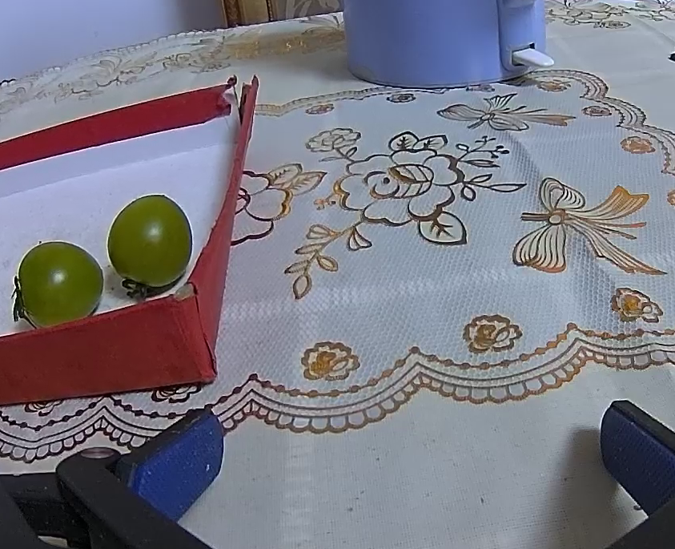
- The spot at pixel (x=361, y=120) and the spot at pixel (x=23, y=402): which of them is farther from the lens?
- the spot at pixel (x=361, y=120)
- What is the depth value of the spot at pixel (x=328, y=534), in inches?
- 5.4 inches
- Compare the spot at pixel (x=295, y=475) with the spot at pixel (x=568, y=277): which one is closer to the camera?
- the spot at pixel (x=295, y=475)
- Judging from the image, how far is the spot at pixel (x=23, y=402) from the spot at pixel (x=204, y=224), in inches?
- 4.5 inches
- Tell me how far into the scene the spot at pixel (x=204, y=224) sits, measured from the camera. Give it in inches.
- 10.4 inches
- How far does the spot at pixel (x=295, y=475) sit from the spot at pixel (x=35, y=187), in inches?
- 10.5 inches
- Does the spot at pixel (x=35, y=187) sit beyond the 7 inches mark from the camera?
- yes
